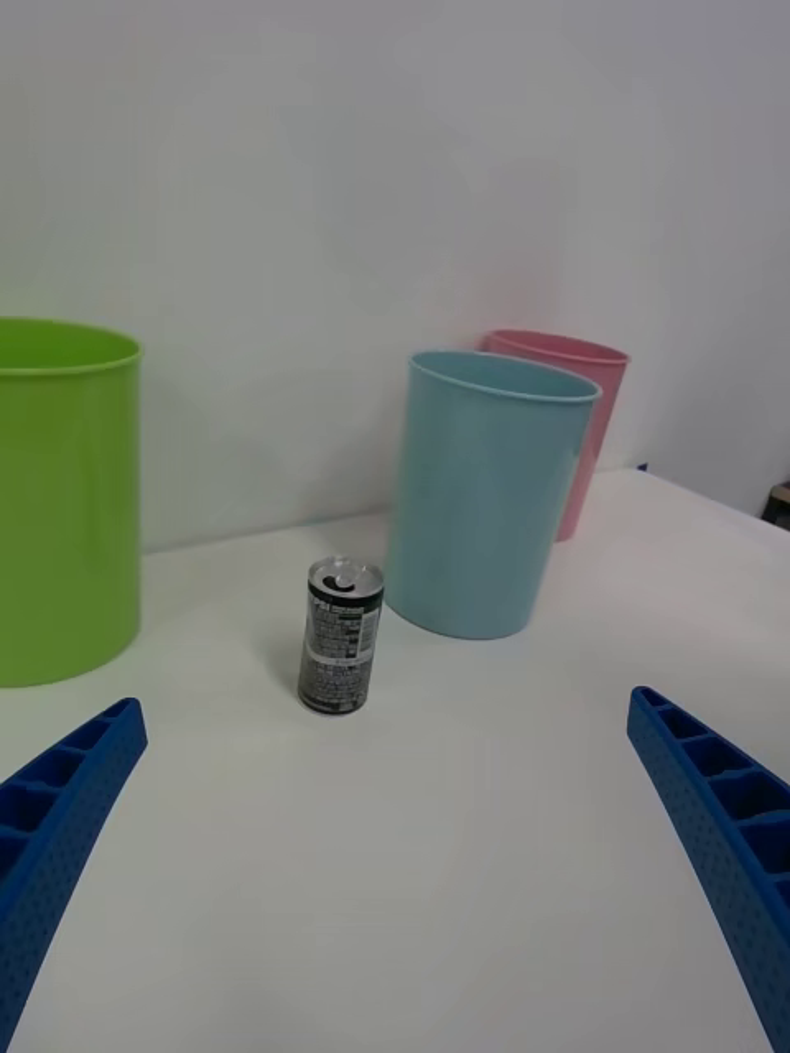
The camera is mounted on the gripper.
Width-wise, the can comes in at 4.7 cm.
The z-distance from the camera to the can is 42.0 cm.
